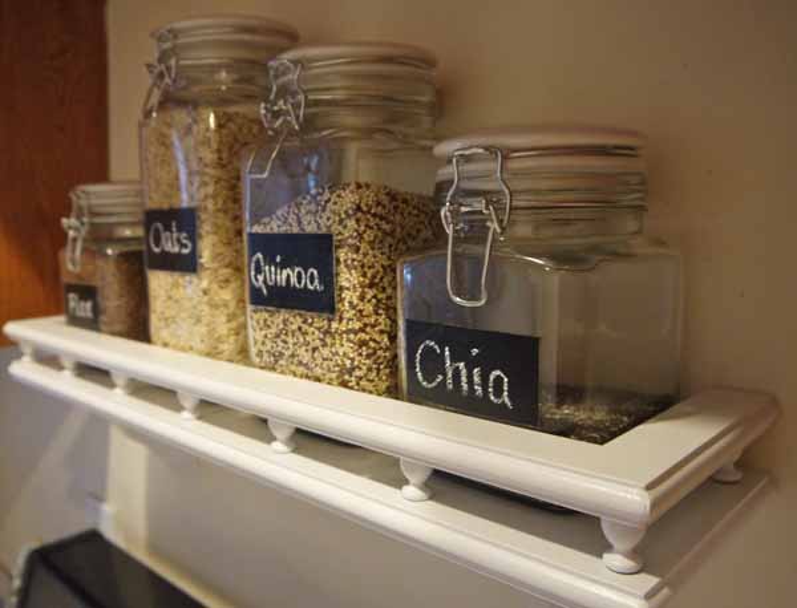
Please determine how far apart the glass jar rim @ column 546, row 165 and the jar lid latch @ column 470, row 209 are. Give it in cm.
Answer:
Around 4.2 centimeters
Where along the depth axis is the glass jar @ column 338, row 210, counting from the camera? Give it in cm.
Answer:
Around 56.1 centimeters
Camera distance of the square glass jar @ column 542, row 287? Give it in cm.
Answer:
Around 47.9 centimeters
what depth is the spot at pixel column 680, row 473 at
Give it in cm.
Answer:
Around 44.4 centimeters
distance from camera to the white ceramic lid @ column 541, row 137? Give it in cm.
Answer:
Around 48.6 centimeters
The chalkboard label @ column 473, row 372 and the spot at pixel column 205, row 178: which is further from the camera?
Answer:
The spot at pixel column 205, row 178
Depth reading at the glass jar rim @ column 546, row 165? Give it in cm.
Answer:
Around 49.2 centimeters
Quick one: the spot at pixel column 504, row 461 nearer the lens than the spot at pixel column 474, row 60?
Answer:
Yes
